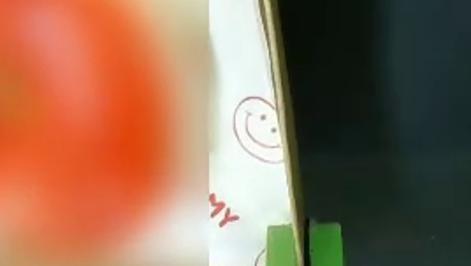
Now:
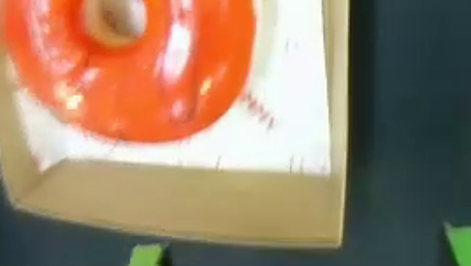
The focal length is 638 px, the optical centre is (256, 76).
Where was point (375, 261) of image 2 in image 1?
out of view
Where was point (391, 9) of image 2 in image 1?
[347, 53]
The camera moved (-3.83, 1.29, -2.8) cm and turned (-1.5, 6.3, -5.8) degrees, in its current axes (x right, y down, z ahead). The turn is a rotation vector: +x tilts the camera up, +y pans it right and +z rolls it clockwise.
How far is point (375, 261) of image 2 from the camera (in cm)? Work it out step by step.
In image 1: out of view, so can't triangulate
Depth ≈ 23.8 cm
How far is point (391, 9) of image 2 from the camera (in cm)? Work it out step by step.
In image 1: (347, 53)
Lens distortion: small
Without the rotation = (347, 53) rotated by (1.5, -6.3, 5.8) degrees = (279, 42)
Disparity in x = 279 − 391 = -112 px
Pixels from centre = 279 − 256 = 23 px
Depth = (focal length × move right − pixels from centre × move ahead) / disparity = (638 × (-3.83) − 23 × (-2.8)) / (-112) = (-2443.54 − (-64.4)) / (-112) = -2379.14 / (-112) = 21.2 cm
